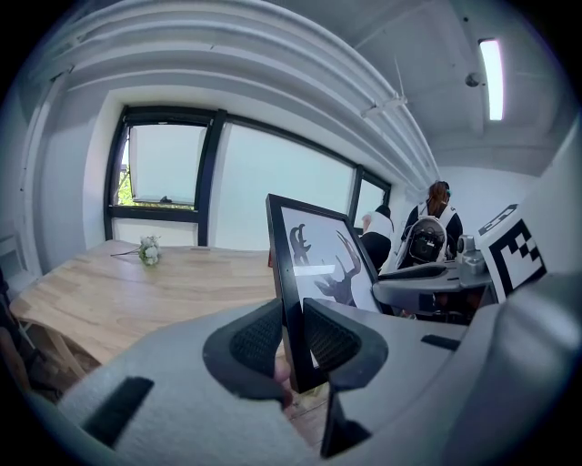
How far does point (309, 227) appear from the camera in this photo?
153mm

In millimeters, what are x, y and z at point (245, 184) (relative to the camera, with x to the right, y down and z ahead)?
(-405, -428, 1150)

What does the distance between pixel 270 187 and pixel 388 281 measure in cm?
125.7

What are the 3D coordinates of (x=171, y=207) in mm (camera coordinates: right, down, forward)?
(-928, -190, 863)

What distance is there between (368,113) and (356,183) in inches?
35.14

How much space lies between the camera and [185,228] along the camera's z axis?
961 millimetres

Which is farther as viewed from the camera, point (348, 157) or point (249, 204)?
point (348, 157)

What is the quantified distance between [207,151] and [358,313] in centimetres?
123.8

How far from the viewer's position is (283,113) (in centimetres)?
85.1

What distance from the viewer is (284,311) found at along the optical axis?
10.2 centimetres

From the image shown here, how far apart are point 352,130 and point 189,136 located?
1.473m

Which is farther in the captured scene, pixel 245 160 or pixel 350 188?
pixel 350 188

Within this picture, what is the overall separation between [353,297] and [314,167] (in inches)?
59.27

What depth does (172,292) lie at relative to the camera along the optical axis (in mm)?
343

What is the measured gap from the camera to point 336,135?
3.422 feet

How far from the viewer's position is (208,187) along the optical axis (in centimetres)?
93.7

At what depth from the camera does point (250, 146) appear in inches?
42.66

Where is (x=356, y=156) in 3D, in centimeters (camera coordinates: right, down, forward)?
(75.0, -87.7, 137.0)

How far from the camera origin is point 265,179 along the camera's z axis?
121.6 centimetres

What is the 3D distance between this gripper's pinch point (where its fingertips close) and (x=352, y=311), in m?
0.046

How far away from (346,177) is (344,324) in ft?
6.158

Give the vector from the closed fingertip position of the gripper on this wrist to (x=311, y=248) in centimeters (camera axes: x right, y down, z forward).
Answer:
(1.4, -3.6, 3.1)

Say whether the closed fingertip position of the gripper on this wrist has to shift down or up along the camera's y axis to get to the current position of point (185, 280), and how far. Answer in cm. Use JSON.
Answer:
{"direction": "down", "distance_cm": 12.7}

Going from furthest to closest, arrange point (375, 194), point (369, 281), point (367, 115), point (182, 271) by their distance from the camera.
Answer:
point (375, 194) > point (367, 115) > point (182, 271) > point (369, 281)

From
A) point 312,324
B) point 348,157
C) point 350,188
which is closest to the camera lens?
point 312,324

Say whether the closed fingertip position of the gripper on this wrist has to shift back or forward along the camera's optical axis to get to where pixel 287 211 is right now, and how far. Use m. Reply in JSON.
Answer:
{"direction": "forward", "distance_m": 0.043}

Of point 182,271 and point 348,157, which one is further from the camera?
point 348,157
